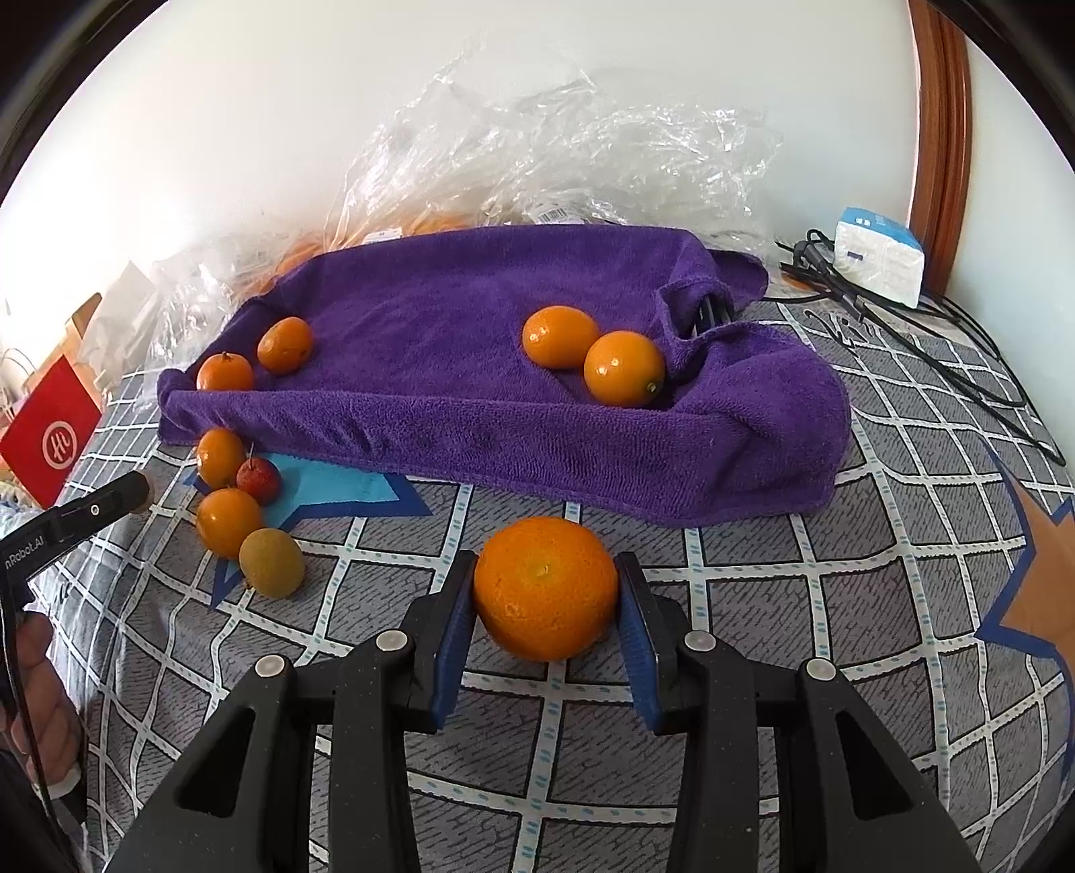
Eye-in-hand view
<question>An arrow in the image starts at the small red fruit at pixel (259, 477) and ends at the large orange mandarin at pixel (546, 589). Ignoring vertical movement, which way does it point, right or left?
A. right B. left</question>
<answer>A</answer>
<question>If things can only be pushed leftward in the camera's view, which of the large orange mandarin at pixel (546, 589) or the small red fruit at pixel (259, 477) should be pushed to widen the gap between them?
A. the large orange mandarin B. the small red fruit</question>
<answer>B</answer>
<question>Would the large orange mandarin at pixel (546, 589) need a longer hook than the small red fruit at pixel (259, 477) to pull it in to the camera?
A. no B. yes</question>
<answer>A</answer>
